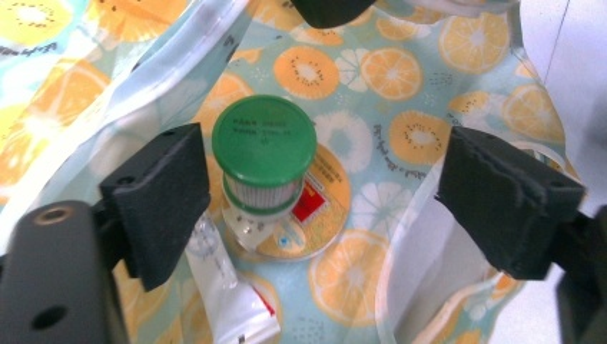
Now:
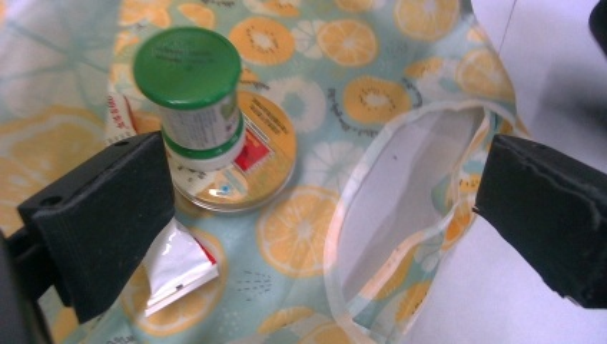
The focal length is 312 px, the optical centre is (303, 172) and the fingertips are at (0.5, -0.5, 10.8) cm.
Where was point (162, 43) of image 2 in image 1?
[239, 114]
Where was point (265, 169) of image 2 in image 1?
[321, 220]
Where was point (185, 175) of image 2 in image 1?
[244, 226]
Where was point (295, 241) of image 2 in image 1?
[347, 287]
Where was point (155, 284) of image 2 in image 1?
[217, 332]
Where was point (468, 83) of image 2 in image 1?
[516, 122]
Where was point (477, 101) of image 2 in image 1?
[526, 142]
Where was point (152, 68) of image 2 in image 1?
[229, 142]
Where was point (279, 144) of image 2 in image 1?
[334, 192]
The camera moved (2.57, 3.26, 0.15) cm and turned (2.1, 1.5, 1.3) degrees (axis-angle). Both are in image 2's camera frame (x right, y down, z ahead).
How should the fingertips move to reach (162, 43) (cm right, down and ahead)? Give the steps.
Match in image 1: (239, 114)
Lens distortion: small
Corrected for the turn = (239, 114) rotated by (-2.1, -1.5, -1.3) degrees = (230, 127)
Shift in y = 127 - 43 = 84 px
Pixels from centre = 127 - 172 = -45 px
Depth = (focal length × move down - pixels from centre × move ahead) / shift = (312 × 3.26 - (-45) × 0.15) / 84 = (1017.12 - (-6.75)) / 84 = 1023.87 / 84 = 12.2 cm
Right of the camera = (x - centre x) × depth / focal length = (162 - 303) × 12.2 / 312 = -5.5 cm
Down from the camera = (y - centre y) × depth / focal length = (43 - 172) × 12.2 / 312 = -5.0 cm
From the fingertips = (right, down, depth) - fingertips = (-5.5, -5.0, 12.2) - (0.5, -0.5, 10.8) = (-6.0, -4.5, 1.4) cm
Between the fingers? no
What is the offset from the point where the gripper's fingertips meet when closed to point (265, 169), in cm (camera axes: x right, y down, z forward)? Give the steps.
Match in image 1: (321, 220)
Lens distortion: small
Corrected for the turn = (321, 220) rotated by (-2.1, -1.5, -1.3) degrees = (314, 231)
Shift in y = 231 - 169 = 62 px
Pixels from centre = 231 - 172 = 59 px
Depth = (focal length × move down - pixels from centre × move ahead) / shift = (312 × 3.26 - 59 × 0.15) / 62 = (1017.12 - 8.85) / 62 = 1008.27 / 62 = 16.3 cm
Right of the camera = (x - centre x) × depth / focal length = (265 - 303) × 16.3 / 312 = -2.0 cm
Down from the camera = (y - centre y) × depth / focal length = (169 - 172) × 16.3 / 312 = -0.2 cm
From the fingertips = (right, down, depth) - fingertips = (-2.0, -0.2, 16.3) - (0.5, -0.5, 10.8) = (-2.5, 0.3, 5.5) cm
Between the fingers? no
